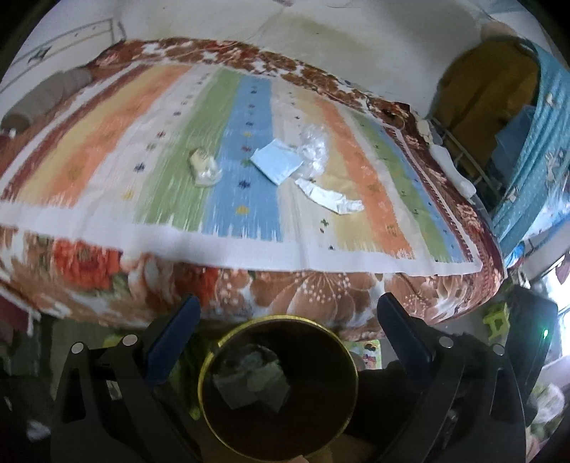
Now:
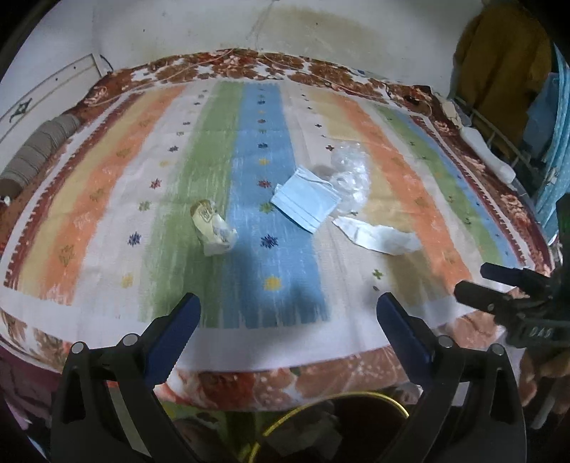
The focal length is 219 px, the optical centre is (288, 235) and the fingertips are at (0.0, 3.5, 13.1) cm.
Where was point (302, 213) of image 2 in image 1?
[272, 169]
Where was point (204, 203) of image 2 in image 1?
[202, 148]
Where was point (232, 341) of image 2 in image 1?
[205, 243]
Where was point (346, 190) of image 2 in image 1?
[308, 158]
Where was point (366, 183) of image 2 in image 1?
[324, 156]
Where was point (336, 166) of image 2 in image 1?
[303, 141]
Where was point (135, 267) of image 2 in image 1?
[137, 186]
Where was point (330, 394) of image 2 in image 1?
[278, 308]
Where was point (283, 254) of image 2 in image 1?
[253, 194]
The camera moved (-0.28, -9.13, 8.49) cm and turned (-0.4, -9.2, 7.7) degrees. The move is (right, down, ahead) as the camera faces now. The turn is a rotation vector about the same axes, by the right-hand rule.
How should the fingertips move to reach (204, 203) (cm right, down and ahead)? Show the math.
Same point in image 1: (202, 148)
Lens distortion: too large to triangulate
Depth ≈ 27.1 cm
Right of the camera ≈ -11.0 cm
Down from the camera ≈ -4.2 cm
From the fingertips = (right, down, depth) - fingertips = (-11.0, -4.2, 27.1) - (0.0, 3.5, 13.1) = (-11.0, -7.7, 14.0) cm
Is that point where the fingertips would close? no
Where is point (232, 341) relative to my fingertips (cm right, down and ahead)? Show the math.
Same point in image 1: (205, 243)
Lens distortion: too large to triangulate
Depth ≈ 20.5 cm
Right of the camera ≈ -5.9 cm
Down from the camera ≈ 11.1 cm
From the fingertips = (right, down, depth) - fingertips = (-5.9, 11.1, 20.5) - (0.0, 3.5, 13.1) = (-5.9, 7.6, 7.4) cm
Is that point where the fingertips would close? no
